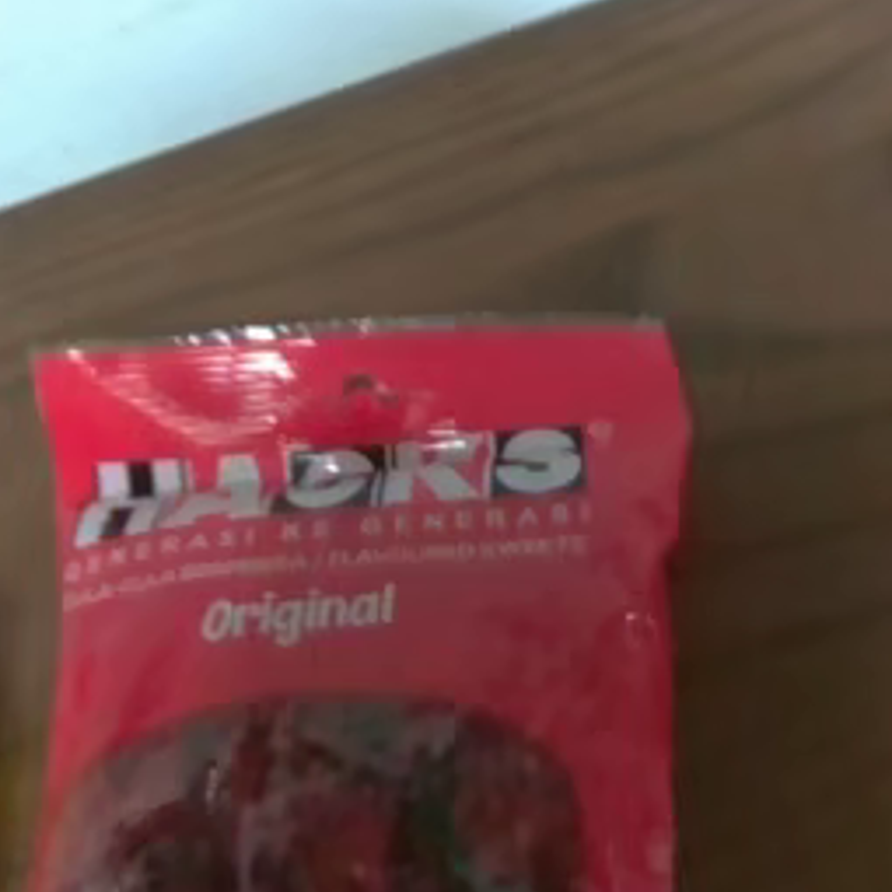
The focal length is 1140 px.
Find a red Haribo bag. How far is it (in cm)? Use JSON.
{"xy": [358, 841], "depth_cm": 14.9}
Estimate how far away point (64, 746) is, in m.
0.174
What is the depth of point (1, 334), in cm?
24.3
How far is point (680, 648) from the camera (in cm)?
18.8
